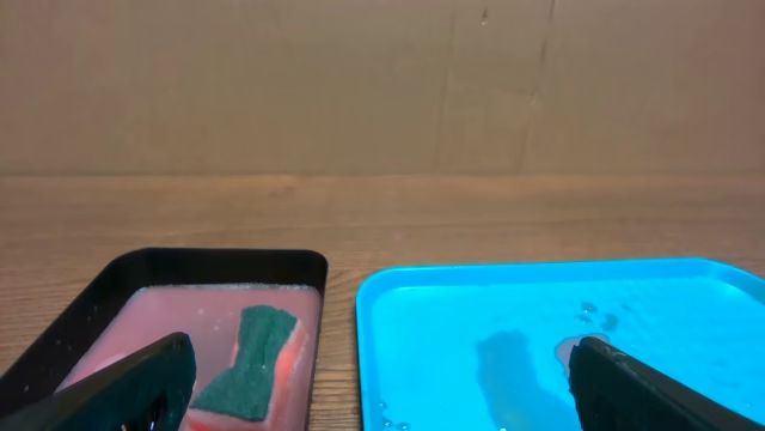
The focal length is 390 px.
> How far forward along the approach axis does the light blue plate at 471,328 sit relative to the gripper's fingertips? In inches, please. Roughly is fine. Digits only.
7
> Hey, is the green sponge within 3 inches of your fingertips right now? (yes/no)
No
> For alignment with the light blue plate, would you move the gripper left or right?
right
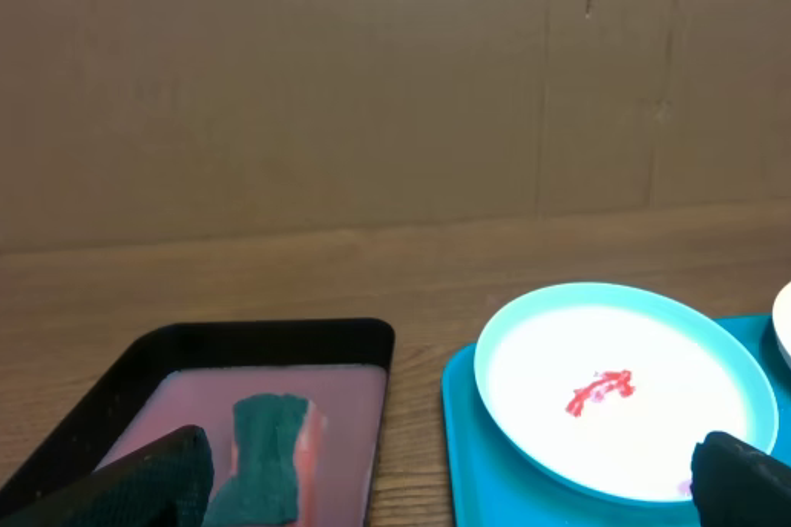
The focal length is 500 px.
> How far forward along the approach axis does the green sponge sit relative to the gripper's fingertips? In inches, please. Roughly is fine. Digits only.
4
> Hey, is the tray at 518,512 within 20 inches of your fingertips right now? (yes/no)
Yes
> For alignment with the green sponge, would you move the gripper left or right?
left
